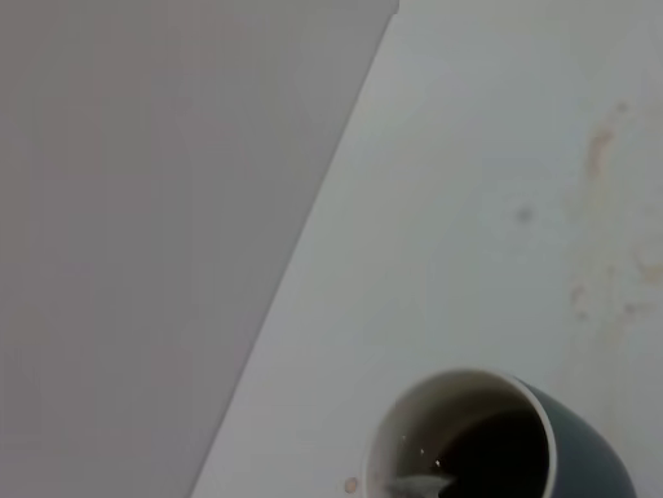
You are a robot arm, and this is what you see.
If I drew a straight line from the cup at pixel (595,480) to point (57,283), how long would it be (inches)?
Around 10.8in, point to point.

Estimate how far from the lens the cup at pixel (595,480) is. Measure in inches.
12.2in or so.

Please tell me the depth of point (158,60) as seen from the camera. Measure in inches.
The camera is 18.1in from point (158,60).

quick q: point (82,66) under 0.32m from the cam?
no

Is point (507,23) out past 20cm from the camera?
yes

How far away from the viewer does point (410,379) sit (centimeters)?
Close to 44.0cm.

